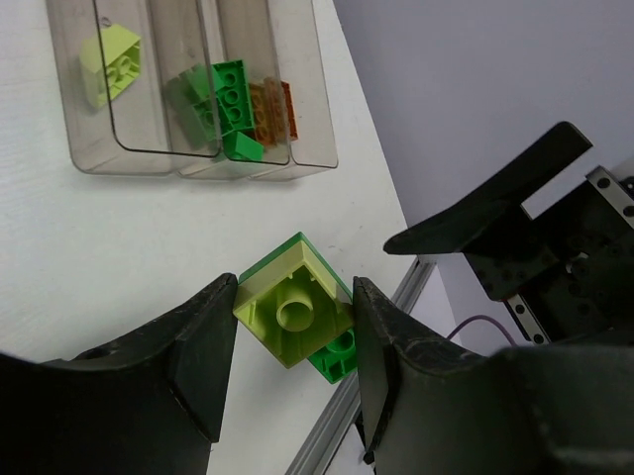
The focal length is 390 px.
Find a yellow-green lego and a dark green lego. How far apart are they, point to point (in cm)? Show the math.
Yellow-green lego: at (293, 302), depth: about 14.4 cm
Dark green lego: at (335, 360), depth: about 16.7 cm
Offset across the image: about 3.3 cm
Depth offset = 16.7 - 14.4 = 2.3 cm
Distance = sqrt(offset across the image^2 + depth offset^2) = sqrt(3.3^2 + 2.3^2) = 4.0 cm
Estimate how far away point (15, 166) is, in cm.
22.8
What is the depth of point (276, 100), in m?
0.345
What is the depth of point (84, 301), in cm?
25.0
